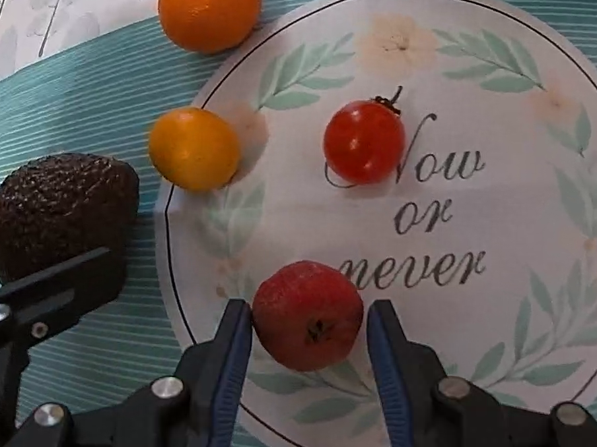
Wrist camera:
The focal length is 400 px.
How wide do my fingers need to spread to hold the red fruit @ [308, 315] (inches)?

About 1.3 in

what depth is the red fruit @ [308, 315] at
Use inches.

About 4.3 in

